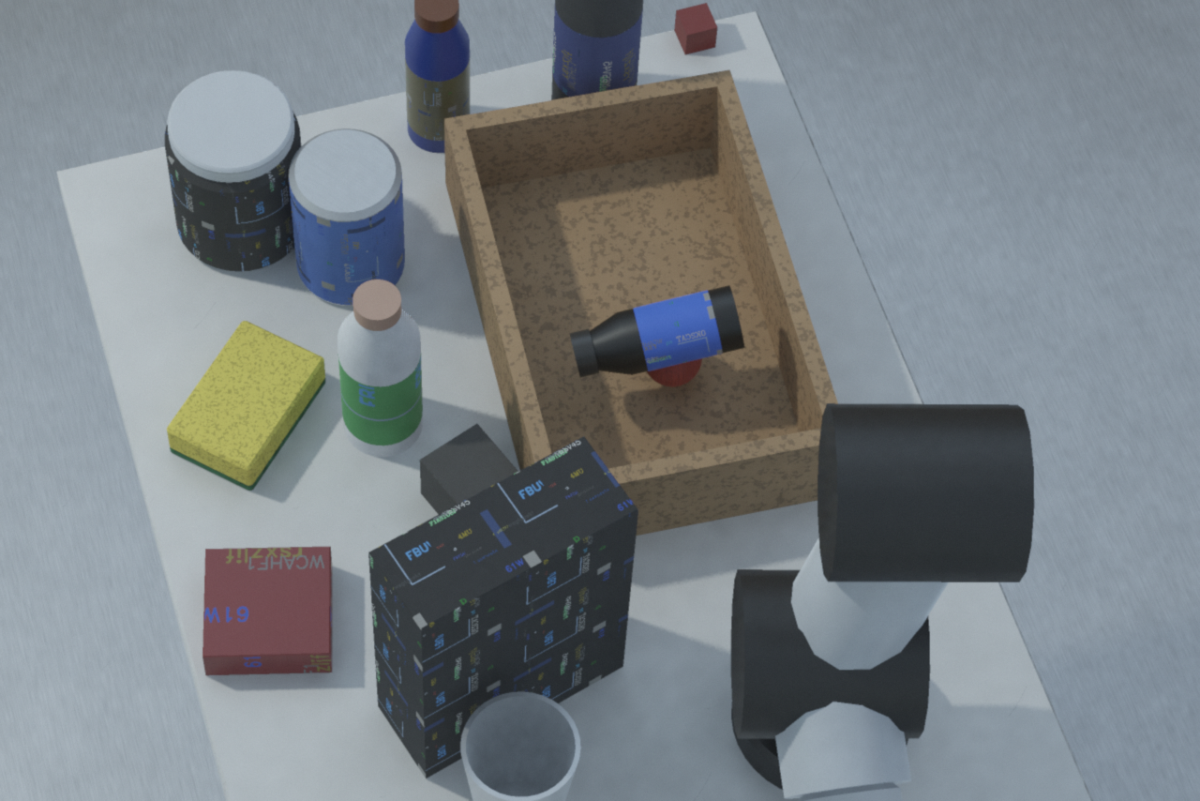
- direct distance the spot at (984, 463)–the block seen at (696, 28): 0.80 m
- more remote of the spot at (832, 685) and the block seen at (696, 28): the block seen at (696, 28)
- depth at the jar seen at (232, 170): 1.98 m
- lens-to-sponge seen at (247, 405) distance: 1.99 m
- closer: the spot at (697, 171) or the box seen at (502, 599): the box seen at (502, 599)
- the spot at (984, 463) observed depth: 1.44 m
